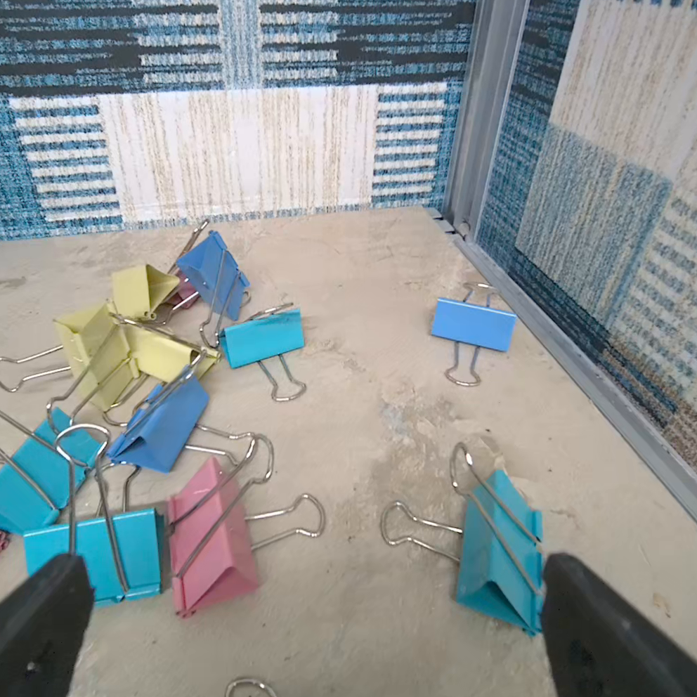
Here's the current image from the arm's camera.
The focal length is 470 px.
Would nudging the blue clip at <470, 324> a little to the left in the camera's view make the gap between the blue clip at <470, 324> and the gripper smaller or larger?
smaller
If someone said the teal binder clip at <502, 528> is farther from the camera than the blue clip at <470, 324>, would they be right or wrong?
wrong
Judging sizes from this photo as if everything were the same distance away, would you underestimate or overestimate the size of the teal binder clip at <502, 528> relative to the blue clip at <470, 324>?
overestimate
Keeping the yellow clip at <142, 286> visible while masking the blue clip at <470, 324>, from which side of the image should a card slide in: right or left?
right
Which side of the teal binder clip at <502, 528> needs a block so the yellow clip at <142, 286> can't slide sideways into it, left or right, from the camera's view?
left
